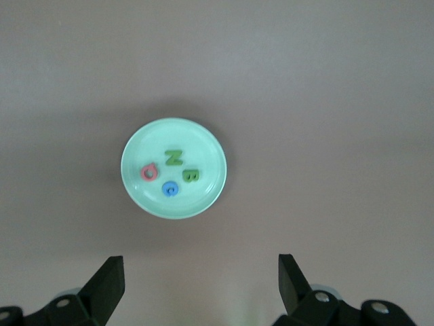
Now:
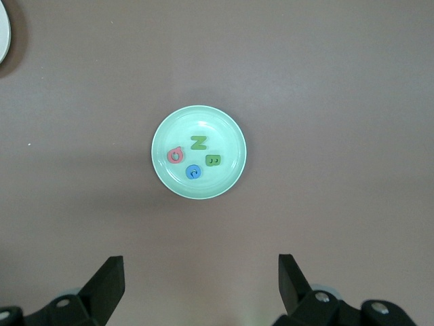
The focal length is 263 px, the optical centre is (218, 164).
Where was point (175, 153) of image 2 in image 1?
[149, 170]
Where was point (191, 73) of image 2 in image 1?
[159, 80]
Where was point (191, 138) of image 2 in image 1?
[165, 153]
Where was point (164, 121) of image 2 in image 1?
[132, 138]
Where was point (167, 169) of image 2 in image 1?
[141, 188]
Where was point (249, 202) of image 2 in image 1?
[233, 216]
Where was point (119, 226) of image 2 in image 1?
[96, 248]
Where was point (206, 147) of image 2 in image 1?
[182, 162]
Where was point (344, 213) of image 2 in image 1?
[335, 221]
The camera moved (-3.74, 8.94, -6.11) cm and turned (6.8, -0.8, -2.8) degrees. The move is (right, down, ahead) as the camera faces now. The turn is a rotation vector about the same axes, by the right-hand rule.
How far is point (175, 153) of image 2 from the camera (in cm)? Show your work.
Match in image 1: (149, 170)
Lens distortion: small
With the camera's turn undone = (149, 170) rotated by (-6.8, 0.8, 2.8) degrees = (151, 198)
Disparity in y = 198 − 153 = 45 px
Pixels from centre = 198 − 164 = 34 px
Depth = (focal length × move down − pixels from centre × move ahead) ÷ disparity = (263 × 8.94 − 34 × (-6.11)) ÷ 45 = (2351.22 − (-207.74)) ÷ 45 = 2558.96 ÷ 45 = 56.9 cm
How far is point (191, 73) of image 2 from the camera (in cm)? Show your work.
Match in image 1: (159, 80)
Lens distortion: small
With the camera's turn undone = (159, 80) rotated by (-6.8, 0.8, 2.8) degrees = (168, 111)
Disparity in y = 111 − 73 = 38 px
Pixels from centre = 111 − 164 = -53 px
Depth = (focal length × move down − pixels from centre × move ahead) ÷ disparity = (263 × 8.94 − (-53) × (-6.11)) ÷ 38 = (2351.22 − 323.83) ÷ 38 = 2027.39 ÷ 38 = 53.4 cm
